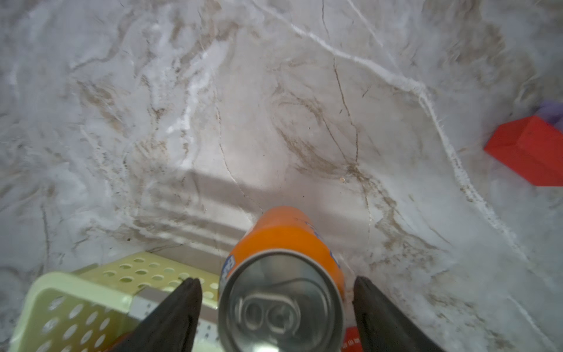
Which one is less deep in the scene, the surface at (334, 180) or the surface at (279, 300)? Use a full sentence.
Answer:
The nearer to the camera, of the surface at (334, 180) and the surface at (279, 300), is the surface at (279, 300).
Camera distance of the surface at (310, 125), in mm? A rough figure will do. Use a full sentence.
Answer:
The distance between the lens and the surface at (310, 125) is 201 mm.
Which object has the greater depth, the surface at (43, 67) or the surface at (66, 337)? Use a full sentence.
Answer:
Given the surface at (43, 67) and the surface at (66, 337), the farther one from the lens is the surface at (43, 67).
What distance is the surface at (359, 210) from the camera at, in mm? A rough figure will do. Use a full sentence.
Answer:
From the lens, the surface at (359, 210) is about 195 mm away.
